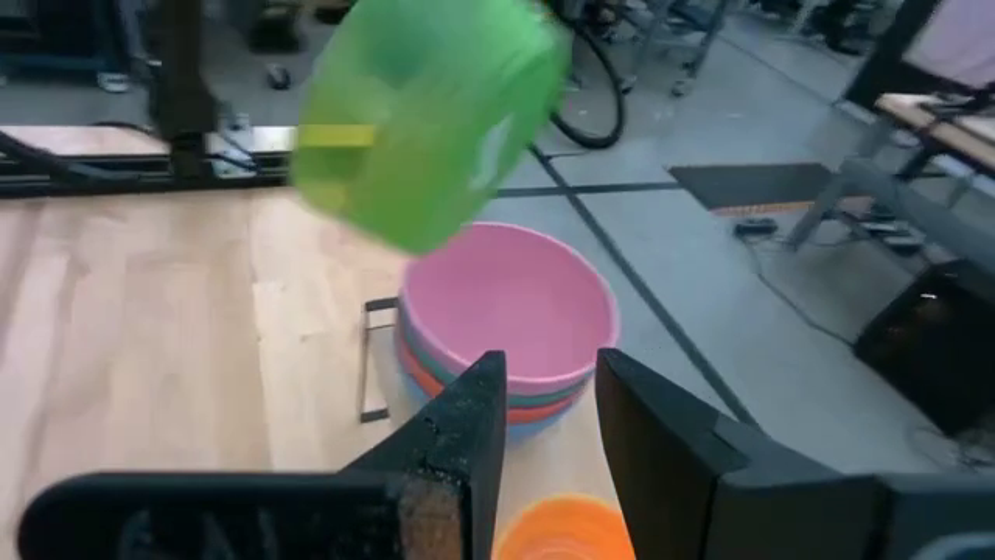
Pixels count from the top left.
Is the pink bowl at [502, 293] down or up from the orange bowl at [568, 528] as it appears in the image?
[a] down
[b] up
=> [b] up
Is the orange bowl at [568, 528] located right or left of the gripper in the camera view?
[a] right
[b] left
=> [a] right
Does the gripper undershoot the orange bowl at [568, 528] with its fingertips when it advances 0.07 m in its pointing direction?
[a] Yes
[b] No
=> [a] Yes
